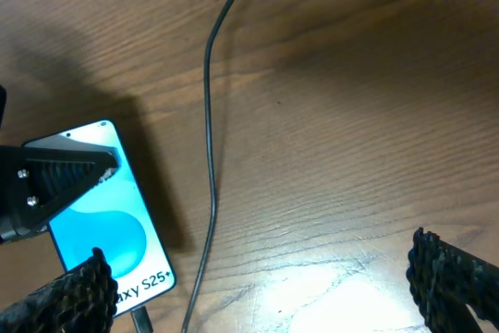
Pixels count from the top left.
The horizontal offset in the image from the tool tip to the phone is 122 mm to the left.
